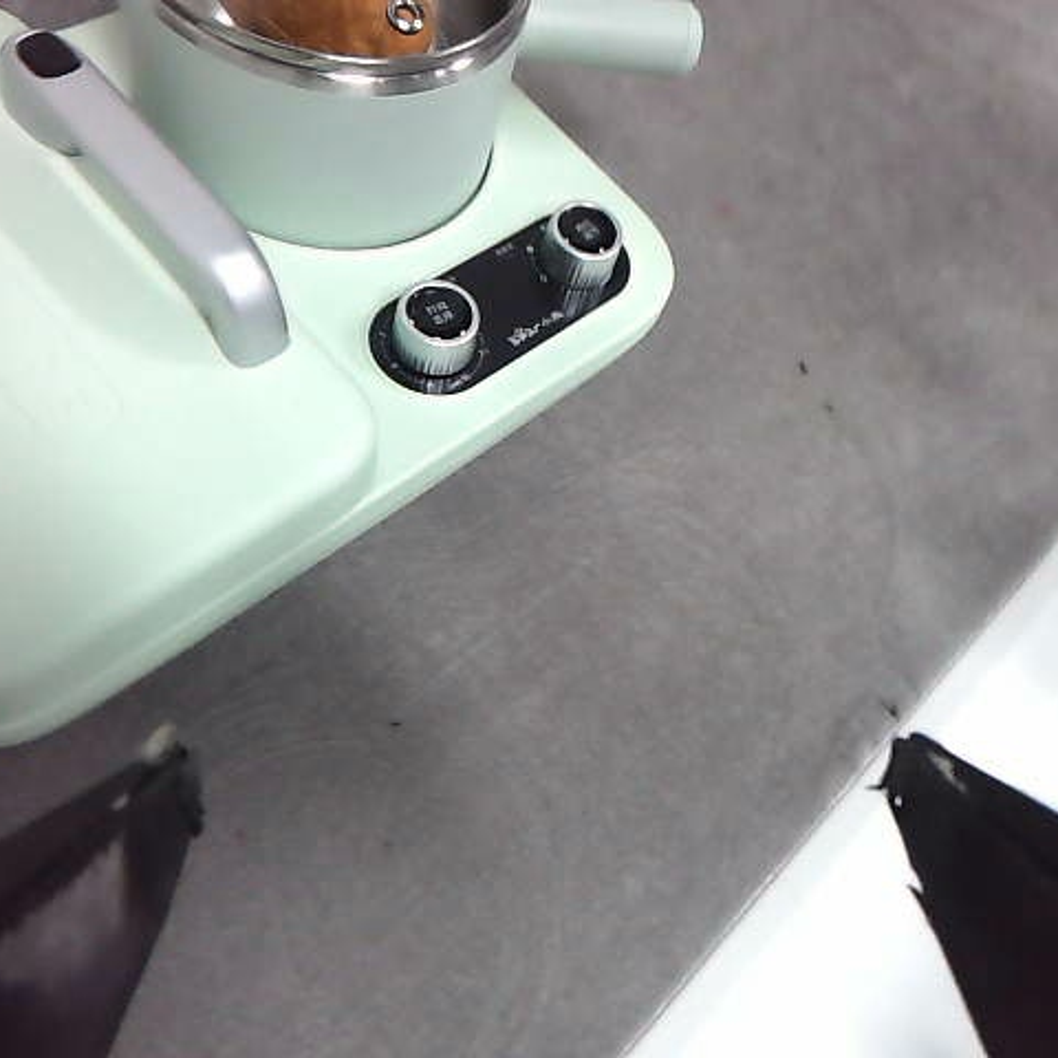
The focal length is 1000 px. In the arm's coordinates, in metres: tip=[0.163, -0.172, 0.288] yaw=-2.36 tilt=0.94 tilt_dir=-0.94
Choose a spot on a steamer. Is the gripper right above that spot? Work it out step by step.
Steamer: pixel (318, 155)
Spot straight below the gripper: (396, 1024)
Offset right in the picture ~ -0.059 m
Offset up in the picture ~ 0.271 m
Picture right, in the arm's axes = (cos(yaw), sin(yaw)) = (cos(-2.36), sin(-2.36)) = (-0.710, -0.704)
Picture up, in the arm's axes = (-sin(yaw), cos(yaw)) = (0.704, -0.710)
Move = offset right * picture right + offset up * picture up = -0.059 * (-0.710, -0.704) + 0.271 * (0.704, -0.710) = (0.233, -0.151) m
Goal = tip + move = (0.163, -0.172) + (0.233, -0.151) = (0.396, -0.323) m
Length of the move = sqrt(0.233**2 + (-0.151)**2) = 0.278 m
Lined up (within 0.02 m)? 0.278 >= 0.02, so no
